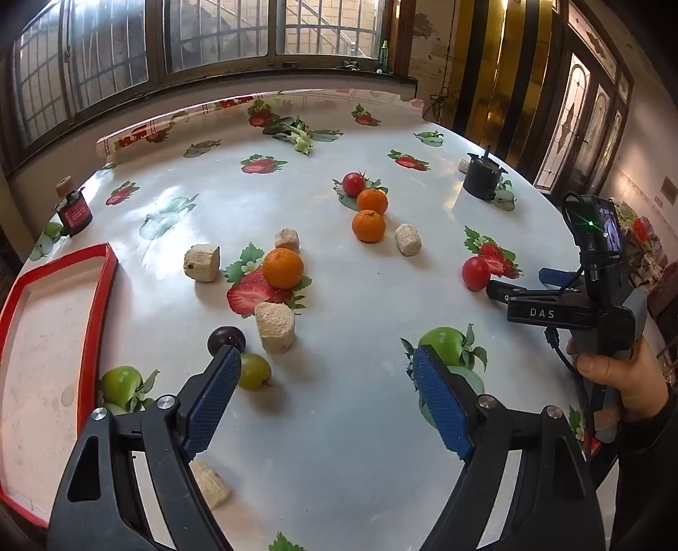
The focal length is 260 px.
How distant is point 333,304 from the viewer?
217 millimetres

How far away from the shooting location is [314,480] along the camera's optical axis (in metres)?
0.13

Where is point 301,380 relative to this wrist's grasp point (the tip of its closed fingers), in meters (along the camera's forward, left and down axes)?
(0.042, 0.017, 0.037)

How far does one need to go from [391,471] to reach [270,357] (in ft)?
0.39

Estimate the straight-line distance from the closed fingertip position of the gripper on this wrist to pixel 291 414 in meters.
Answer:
0.07

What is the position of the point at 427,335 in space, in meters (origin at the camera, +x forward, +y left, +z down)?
(0.201, -0.084, 0.047)

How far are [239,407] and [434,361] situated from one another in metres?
0.13

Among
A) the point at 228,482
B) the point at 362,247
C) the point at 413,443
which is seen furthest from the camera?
the point at 362,247

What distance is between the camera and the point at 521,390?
16.3 cm

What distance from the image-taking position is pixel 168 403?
6.7 centimetres

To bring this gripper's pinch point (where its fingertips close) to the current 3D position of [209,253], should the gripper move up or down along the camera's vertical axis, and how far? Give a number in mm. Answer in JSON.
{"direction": "up", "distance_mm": 56}

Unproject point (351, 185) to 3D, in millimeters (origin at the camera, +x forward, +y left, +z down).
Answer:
(323, -33, -121)

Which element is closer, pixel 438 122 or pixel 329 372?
pixel 329 372

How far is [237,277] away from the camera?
232 mm

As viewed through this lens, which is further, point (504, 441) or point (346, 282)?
point (346, 282)

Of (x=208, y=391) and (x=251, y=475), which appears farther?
(x=251, y=475)

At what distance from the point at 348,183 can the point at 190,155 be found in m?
0.35

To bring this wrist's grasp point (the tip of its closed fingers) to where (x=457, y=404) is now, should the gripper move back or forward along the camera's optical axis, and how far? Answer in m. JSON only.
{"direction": "back", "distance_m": 0.059}

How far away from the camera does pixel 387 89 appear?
1.12 metres

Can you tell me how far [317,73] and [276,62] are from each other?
0.741 feet

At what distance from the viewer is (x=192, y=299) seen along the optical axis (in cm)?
21.3

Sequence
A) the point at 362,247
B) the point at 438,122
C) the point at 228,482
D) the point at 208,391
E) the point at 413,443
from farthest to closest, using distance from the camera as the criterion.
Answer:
the point at 438,122
the point at 362,247
the point at 413,443
the point at 228,482
the point at 208,391

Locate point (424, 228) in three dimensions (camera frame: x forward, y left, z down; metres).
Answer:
(0.297, -0.120, -0.060)

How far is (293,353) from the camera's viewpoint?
18.6 centimetres

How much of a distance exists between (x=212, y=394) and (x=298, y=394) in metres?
0.09

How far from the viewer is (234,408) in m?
0.15

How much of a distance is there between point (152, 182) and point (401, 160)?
45.5cm
